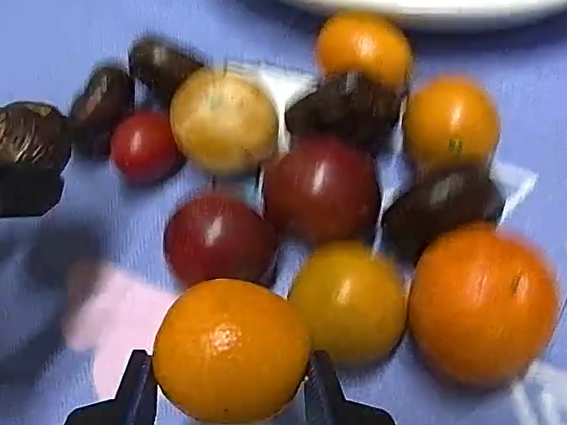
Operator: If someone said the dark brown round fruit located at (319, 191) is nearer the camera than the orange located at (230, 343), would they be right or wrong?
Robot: wrong
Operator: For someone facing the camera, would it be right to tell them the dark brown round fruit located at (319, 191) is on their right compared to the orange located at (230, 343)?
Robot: no
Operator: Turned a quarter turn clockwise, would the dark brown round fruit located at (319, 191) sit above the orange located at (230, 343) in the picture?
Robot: no
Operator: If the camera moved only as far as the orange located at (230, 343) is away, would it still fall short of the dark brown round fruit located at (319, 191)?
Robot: yes
